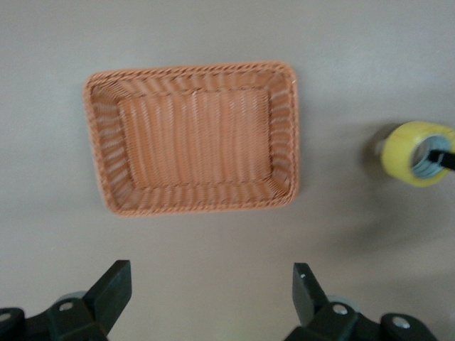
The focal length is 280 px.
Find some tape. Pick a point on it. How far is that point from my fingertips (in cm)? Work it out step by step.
Where the fingertips would meet: pixel (212, 277), depth ≈ 16.4 cm
Tape: pixel (406, 153), depth ≈ 46.6 cm
Forward = object depth - fingertip depth = 46.6 - 16.4 = 30.2 cm
Right of the fingertips ≈ 31.2 cm
Down from the fingertips ≈ -9.7 cm
Total distance = √(forward² + right² + down²) = √(30.2² + 31.2² + (-9.7)²) = 44.5 cm
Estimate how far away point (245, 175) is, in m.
0.538
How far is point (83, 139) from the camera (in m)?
0.515
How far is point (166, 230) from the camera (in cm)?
56.5
